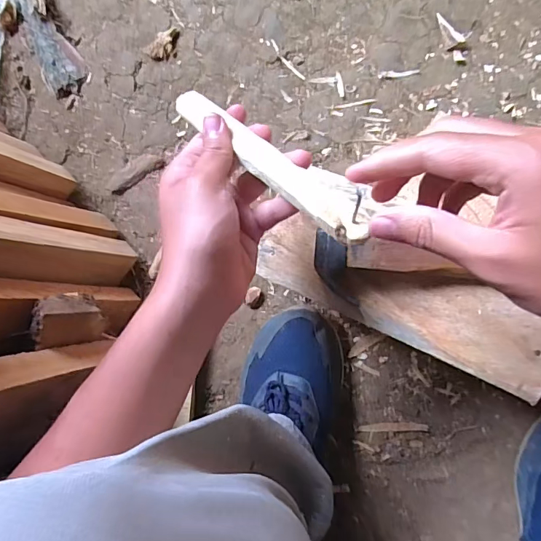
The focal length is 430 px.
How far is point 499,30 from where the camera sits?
1.568 ft

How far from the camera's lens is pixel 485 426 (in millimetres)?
481

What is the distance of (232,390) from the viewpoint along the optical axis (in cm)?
53.6

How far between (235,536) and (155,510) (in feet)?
0.110

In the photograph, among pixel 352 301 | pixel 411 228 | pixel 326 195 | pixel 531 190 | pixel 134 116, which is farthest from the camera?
pixel 134 116

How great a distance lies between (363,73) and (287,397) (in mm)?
376

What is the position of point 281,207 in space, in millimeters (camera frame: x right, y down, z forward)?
(7, -43, 291)

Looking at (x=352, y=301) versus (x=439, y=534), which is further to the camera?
(x=439, y=534)

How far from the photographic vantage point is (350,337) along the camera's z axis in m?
0.512

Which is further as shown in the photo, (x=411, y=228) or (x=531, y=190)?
(x=411, y=228)

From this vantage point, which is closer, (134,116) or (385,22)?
(385,22)

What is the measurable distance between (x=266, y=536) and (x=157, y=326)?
134 mm

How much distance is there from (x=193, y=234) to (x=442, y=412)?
0.385 meters

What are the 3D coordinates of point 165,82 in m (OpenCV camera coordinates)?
(-0.133, -0.238, 0.547)

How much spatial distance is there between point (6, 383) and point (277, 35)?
0.464 m

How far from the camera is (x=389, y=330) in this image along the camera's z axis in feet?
1.232

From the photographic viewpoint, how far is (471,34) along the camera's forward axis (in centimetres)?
47.8

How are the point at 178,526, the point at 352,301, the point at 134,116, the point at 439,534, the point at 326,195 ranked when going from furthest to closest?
the point at 134,116
the point at 439,534
the point at 352,301
the point at 326,195
the point at 178,526

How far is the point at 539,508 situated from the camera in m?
0.420

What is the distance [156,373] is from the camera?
0.260 meters

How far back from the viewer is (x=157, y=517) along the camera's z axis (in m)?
0.124

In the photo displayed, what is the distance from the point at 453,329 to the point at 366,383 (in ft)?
0.550

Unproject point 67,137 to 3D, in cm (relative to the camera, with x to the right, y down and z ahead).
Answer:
(-27.1, -17.7, 57.8)
